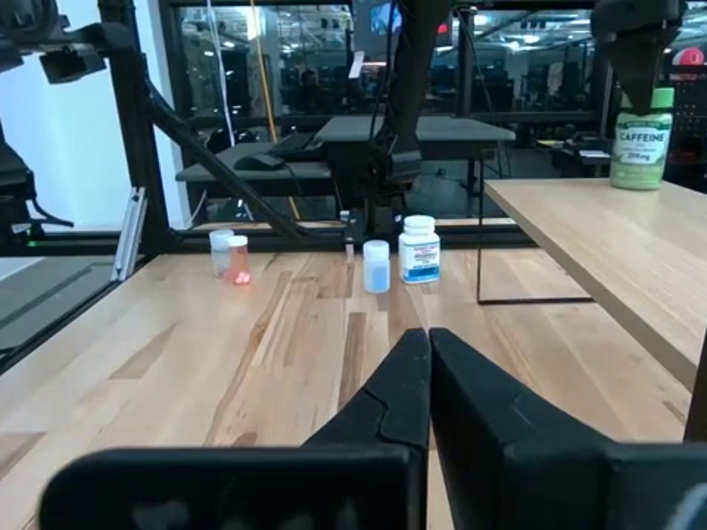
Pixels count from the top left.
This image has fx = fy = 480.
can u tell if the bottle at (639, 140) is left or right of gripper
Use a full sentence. In the photo, the bottle at (639, 140) is found to the right of the gripper.
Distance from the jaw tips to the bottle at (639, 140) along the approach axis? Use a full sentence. Only counting the approach direction, the bottle at (639, 140) is forward of the fingertip plane by 364 millimetres.
